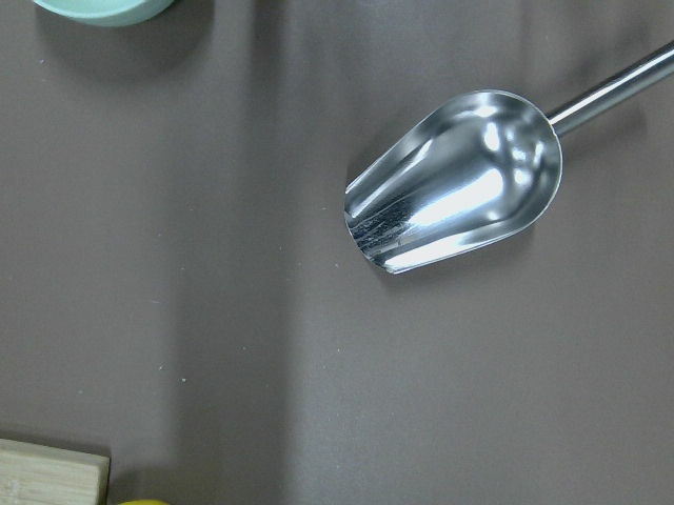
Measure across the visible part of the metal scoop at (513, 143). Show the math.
True size: about 8.8 cm
Endpoints: (494, 90), (539, 216)
Size in pixels = sqrt((539 - 494)^2 + (216 - 90)^2) = 134 px
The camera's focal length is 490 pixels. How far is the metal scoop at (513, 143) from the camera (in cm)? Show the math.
Distance from the camera = focal length * true size / size in pixels = 490 * 8.8 / 134 = 32.2 cm
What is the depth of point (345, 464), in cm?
36.4
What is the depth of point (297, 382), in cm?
36.4
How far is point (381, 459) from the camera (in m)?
0.363
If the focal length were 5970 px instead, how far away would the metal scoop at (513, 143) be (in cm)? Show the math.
Distance from the camera = focal length * true size / size in pixels = 5970 * 8.8 / 134 = 392.1 cm
